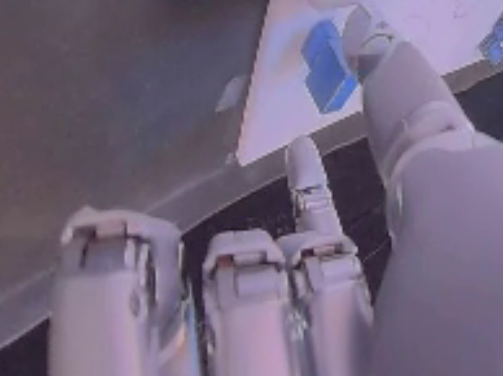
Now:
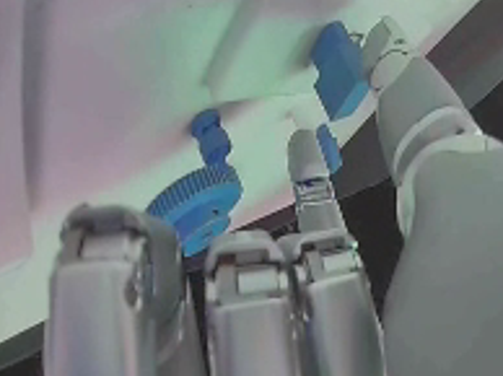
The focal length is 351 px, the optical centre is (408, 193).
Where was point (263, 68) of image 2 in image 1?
out of view
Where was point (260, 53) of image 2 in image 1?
out of view
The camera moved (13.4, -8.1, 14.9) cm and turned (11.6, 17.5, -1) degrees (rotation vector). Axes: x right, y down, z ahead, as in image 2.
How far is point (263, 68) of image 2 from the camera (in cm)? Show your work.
Same point in image 1: out of view, so can't triangulate
Depth by eye ≈ 12.6 cm
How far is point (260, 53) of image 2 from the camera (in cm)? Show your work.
Same point in image 1: out of view, so can't triangulate
Depth by eye ≈ 11.8 cm
